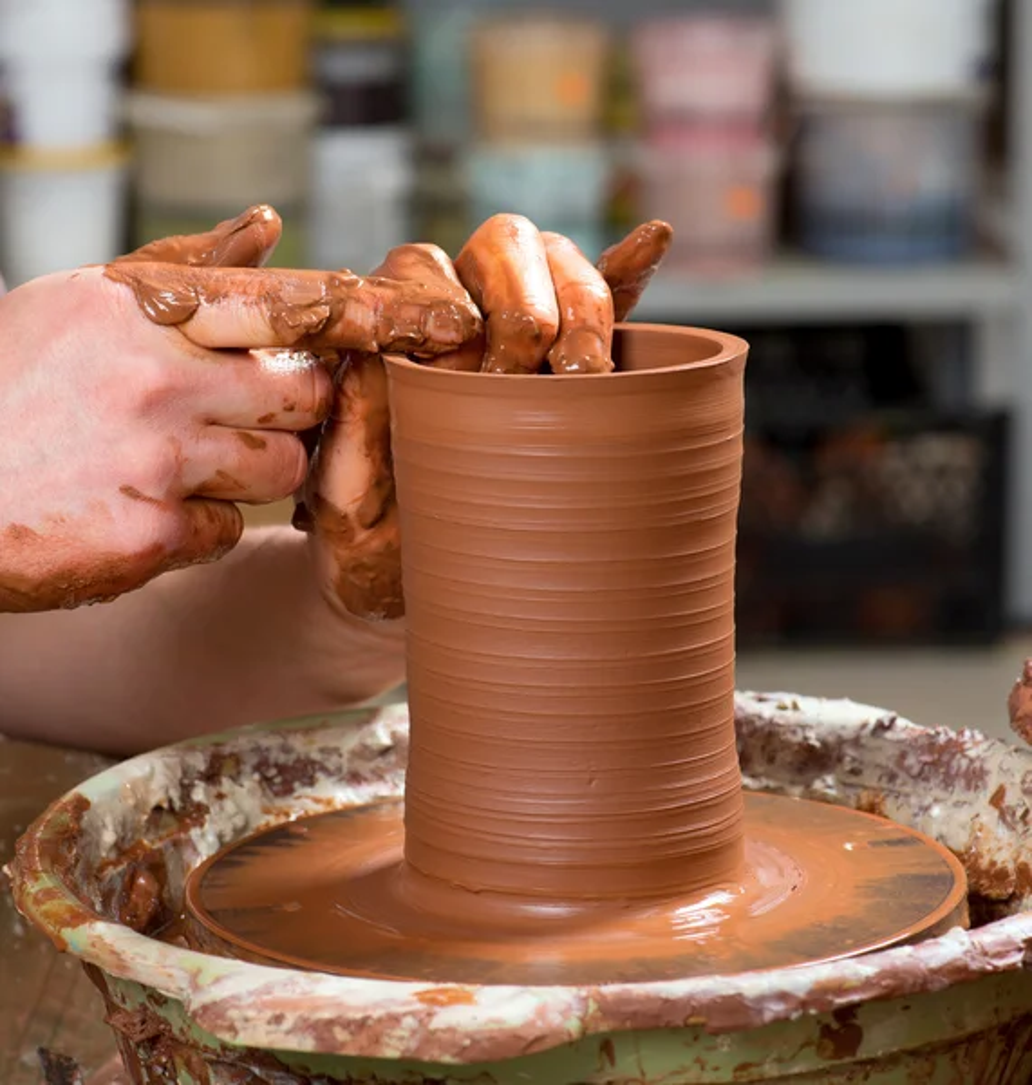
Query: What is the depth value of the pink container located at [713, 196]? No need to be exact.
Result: Roughly 3.1 meters
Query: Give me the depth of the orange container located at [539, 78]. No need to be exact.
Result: Roughly 3.0 meters
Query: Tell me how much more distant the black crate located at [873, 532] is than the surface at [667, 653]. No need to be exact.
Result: Roughly 1.5 meters
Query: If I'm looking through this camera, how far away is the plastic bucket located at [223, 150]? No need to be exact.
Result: Roughly 3.0 meters
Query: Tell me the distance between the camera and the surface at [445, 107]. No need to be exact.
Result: Roughly 3.2 meters
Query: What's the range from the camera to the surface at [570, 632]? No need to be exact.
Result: Roughly 1.6 meters
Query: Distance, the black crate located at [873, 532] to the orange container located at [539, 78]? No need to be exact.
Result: Roughly 0.6 meters
